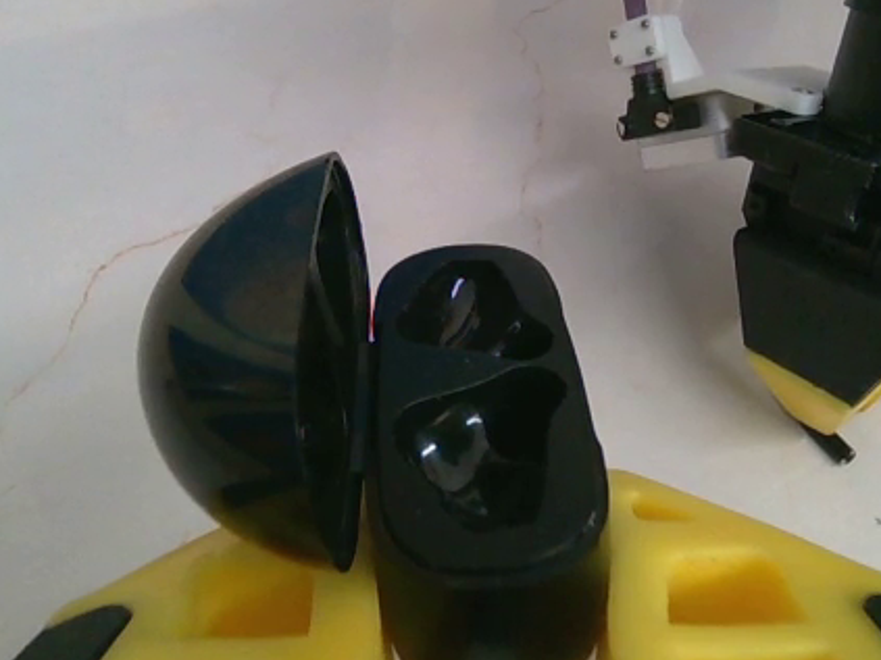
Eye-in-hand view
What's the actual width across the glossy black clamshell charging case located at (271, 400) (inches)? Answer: 1.9in.
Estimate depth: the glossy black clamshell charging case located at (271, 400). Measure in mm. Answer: 65mm.
